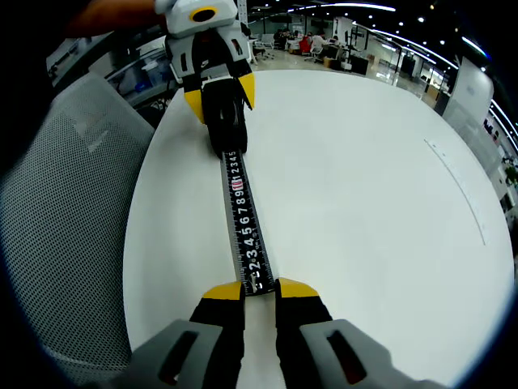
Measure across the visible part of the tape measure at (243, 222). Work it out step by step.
Real size ≈ 2.5 cm
Opposite edges: (229, 227), (257, 219)
Apparent size = sqrt((257 - 229)^2 + (227 - 219)^2) = 29 px
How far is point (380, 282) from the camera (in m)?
0.117
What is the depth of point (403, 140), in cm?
23.7
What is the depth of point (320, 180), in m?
0.182
